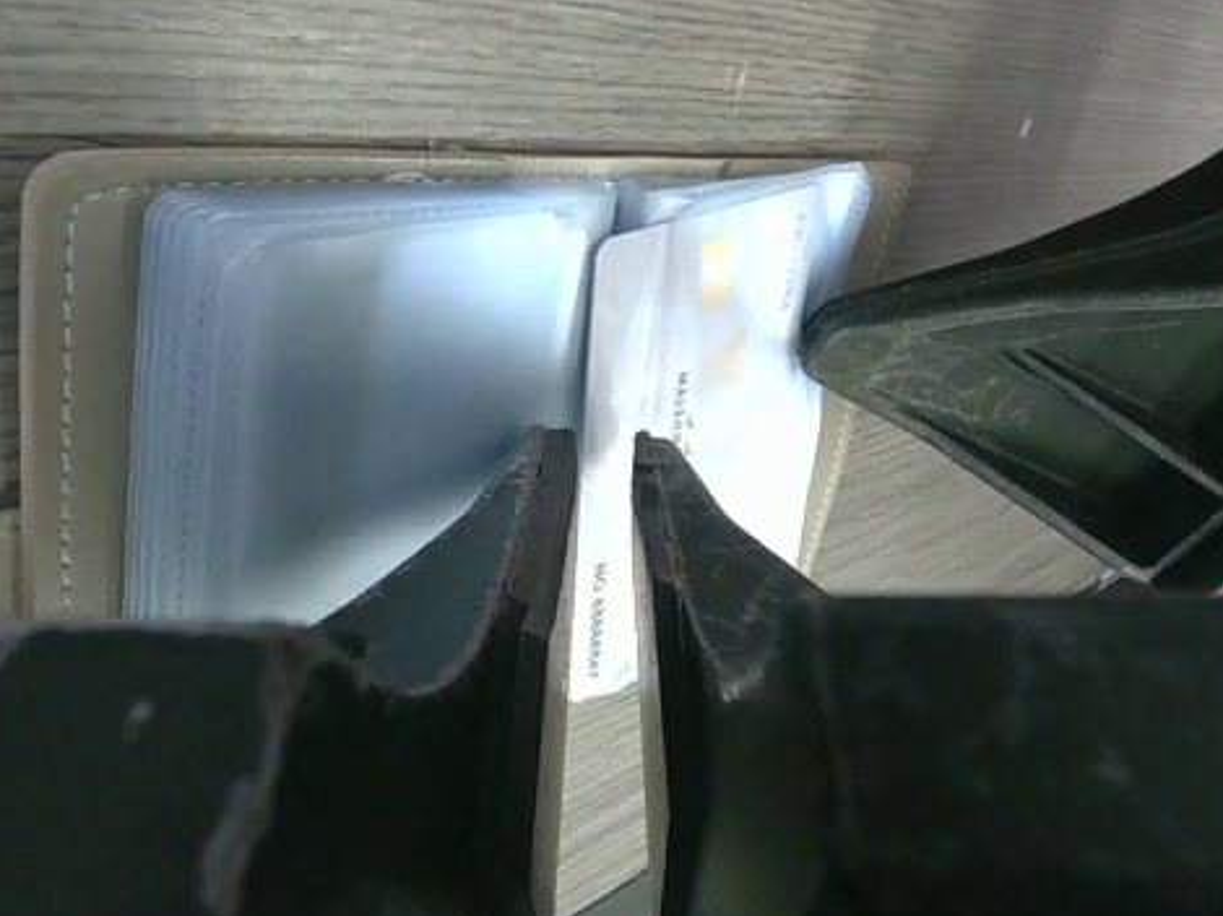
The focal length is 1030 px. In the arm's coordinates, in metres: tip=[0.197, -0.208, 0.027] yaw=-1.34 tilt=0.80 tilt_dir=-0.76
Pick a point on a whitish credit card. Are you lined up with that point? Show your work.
Whitish credit card: at (698, 394)
Spot straight below the gripper: (570, 440)
Gap right in the picture ≈ 0.028 m
Gap up in the picture ≈ -0.003 m
Picture right, in the arm's axes = (cos(yaw), sin(yaw)) = (cos(-1.34), sin(-1.34)) = (0.229, -0.973)
Picture up, in the arm's axes = (-sin(yaw), cos(yaw)) = (0.973, 0.229)
Move = gap right * picture right + gap up * picture up = 0.028 * (0.229, -0.973) + (-0.003) * (0.973, 0.229) = (0.003, -0.028) m
New position = tip + move = (0.197, -0.208) + (0.003, -0.028) = (0.200, -0.236) m
Distance to move = sqrt(0.003^2 + (-0.028)^2) = 0.028 m
Lined up (within 0.02 m)? 0.028 >= 0.02, so no
